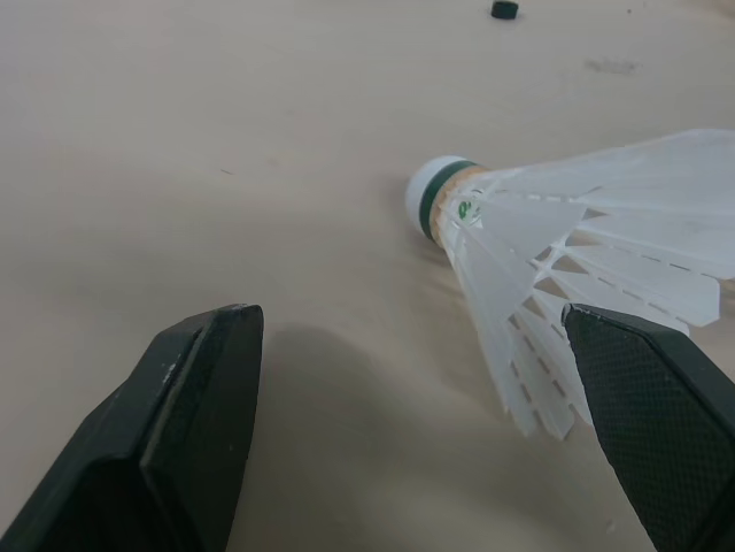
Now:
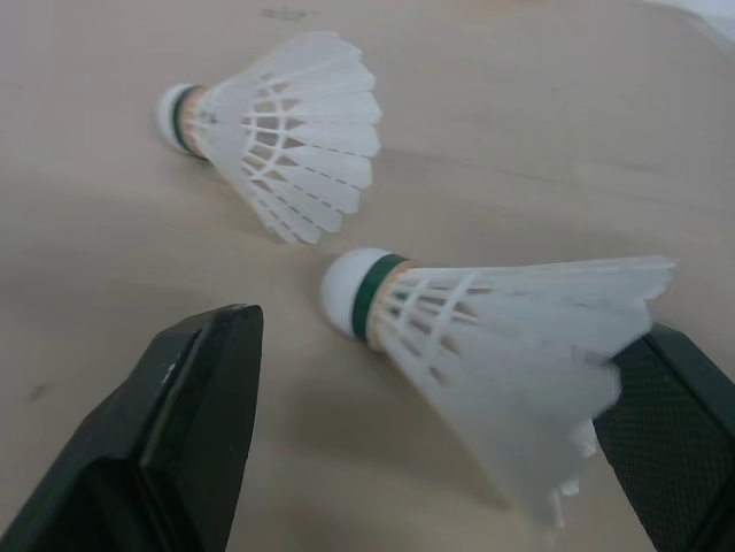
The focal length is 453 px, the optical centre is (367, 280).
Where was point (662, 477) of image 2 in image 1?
on the gripper
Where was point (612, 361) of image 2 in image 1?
moved
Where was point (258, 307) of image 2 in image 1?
on the gripper
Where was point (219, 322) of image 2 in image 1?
on the gripper
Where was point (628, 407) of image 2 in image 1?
on the gripper
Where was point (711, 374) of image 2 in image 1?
on the gripper
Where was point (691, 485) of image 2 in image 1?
on the gripper
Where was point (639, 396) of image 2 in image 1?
on the gripper
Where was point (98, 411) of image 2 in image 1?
on the gripper
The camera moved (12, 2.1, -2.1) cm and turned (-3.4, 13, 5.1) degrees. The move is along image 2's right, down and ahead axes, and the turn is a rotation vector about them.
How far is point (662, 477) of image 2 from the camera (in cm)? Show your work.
In image 1: it moves with the camera, so can't triangulate
Estimated depth ≈ 6.9 cm
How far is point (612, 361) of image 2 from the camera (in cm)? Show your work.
In image 1: it moved, so can't triangulate
Estimated depth ≈ 7.7 cm
